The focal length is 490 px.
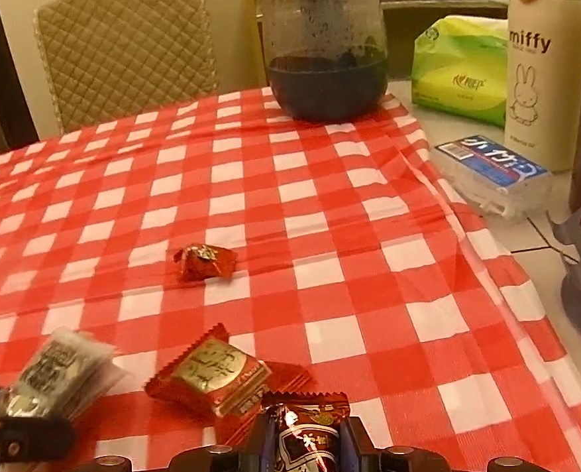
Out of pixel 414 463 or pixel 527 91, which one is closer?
pixel 414 463

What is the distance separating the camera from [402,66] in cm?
136.7

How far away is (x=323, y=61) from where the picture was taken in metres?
0.465

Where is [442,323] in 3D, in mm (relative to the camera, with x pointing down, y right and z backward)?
(45, 80, -249)

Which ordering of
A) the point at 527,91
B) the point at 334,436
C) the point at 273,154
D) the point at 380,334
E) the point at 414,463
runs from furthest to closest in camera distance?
the point at 273,154 > the point at 527,91 > the point at 380,334 > the point at 334,436 > the point at 414,463

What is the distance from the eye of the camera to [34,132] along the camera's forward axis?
3065mm

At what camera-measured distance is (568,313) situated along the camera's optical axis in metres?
0.244

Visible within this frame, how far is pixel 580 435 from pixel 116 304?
0.275 metres

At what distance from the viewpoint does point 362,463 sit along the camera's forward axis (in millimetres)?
96

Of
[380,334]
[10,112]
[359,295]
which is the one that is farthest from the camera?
[10,112]

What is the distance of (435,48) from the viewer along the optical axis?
491 mm

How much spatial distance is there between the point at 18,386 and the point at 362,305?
0.184m

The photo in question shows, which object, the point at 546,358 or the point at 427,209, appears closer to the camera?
the point at 546,358

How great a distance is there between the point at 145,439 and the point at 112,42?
1124 millimetres

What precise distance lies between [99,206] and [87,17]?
34.91 inches

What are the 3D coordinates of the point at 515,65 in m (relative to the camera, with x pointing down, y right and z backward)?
(-0.144, 0.179, -0.358)

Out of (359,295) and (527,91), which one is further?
(527,91)

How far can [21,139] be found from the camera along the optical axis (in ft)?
10.104

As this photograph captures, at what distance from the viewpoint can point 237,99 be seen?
61.2 centimetres

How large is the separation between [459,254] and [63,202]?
0.362 m

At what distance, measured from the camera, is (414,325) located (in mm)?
253

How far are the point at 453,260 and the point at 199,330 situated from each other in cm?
15.5

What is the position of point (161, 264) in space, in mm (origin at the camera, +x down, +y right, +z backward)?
(18, -87, -329)
